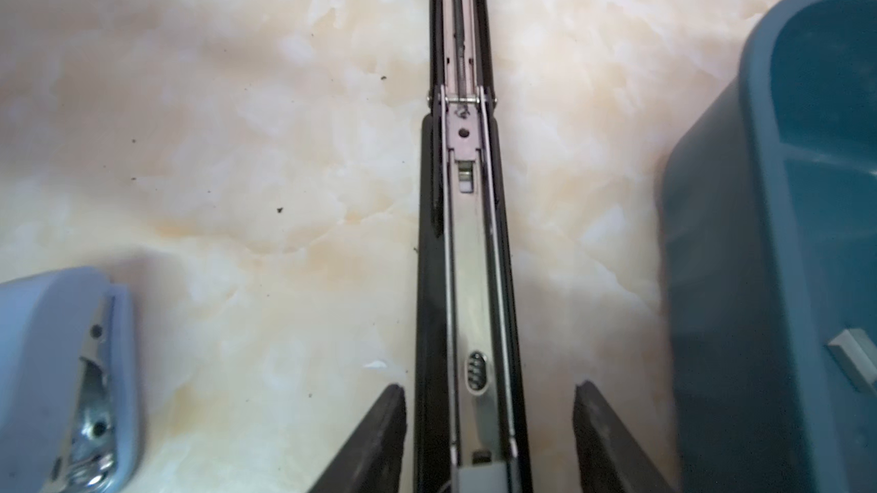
Input: If a sideways scanning beam hits the grey strip near (479, 486) after the metal underside near (95, 401), is it travelling toward the right or left?
Output: right
Input: Rotate the picture 90 degrees anticlockwise: which edge, top or bottom, is the metal underside near (95, 401) now closer to?
Output: bottom
Input: A vertical line starts at the photo's centre and slides sideways. To reach a side edge without ever crossing the teal tray near (718, 271), which way should it slide, left or right?
Output: left
